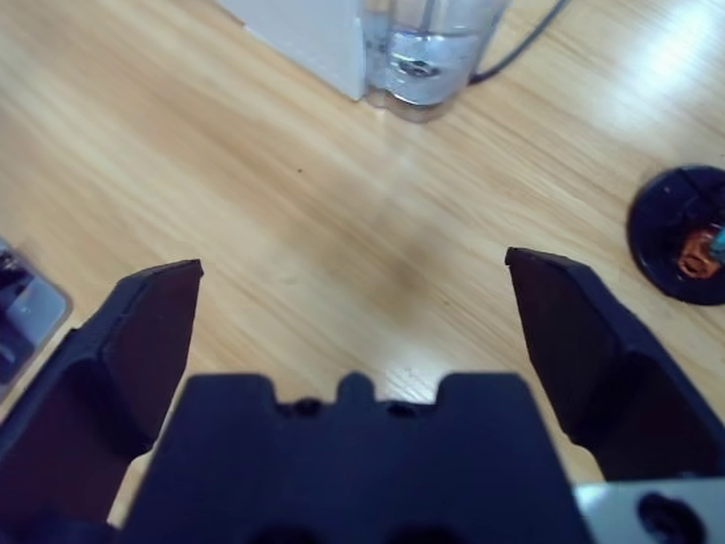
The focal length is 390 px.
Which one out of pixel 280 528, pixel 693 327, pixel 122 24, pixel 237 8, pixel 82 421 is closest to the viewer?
pixel 280 528

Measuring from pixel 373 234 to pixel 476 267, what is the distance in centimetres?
8.5

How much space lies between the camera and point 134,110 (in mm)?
340

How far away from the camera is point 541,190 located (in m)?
0.320

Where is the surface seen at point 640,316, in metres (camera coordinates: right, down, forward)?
(0.212, 0.034, 0.302)

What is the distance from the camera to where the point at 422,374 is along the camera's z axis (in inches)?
11.76

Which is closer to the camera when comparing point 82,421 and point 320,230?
point 82,421

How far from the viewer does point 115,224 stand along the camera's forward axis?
0.323 m

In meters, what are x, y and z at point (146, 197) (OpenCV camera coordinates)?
(-0.181, -0.063, 0.327)

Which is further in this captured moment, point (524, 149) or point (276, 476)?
point (524, 149)

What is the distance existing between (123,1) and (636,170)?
1.549 ft

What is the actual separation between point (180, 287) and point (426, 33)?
21.4cm

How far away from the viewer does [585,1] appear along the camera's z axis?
34.5 centimetres

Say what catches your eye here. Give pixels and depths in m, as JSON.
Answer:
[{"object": "capsule stand", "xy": [701, 236], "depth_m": 0.269}]

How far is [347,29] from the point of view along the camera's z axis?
256mm

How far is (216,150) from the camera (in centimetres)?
33.2

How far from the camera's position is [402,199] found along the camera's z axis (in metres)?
0.322

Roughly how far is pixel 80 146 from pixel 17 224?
0.084 m
